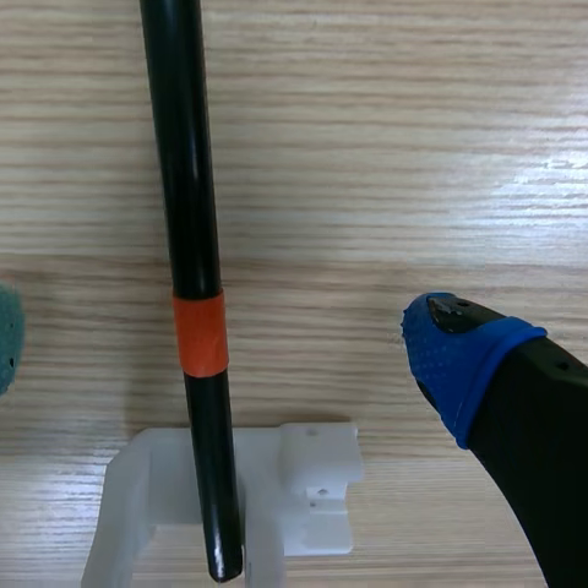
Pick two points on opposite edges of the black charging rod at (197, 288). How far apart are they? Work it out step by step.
True size ≈ 1.2 cm
Edge pixels: (172, 291), (221, 286)
Size in pixels = √((221 - 172)² + (291 - 286)²) = 49 px
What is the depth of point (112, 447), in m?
0.179
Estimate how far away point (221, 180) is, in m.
0.130
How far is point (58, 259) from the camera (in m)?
0.140
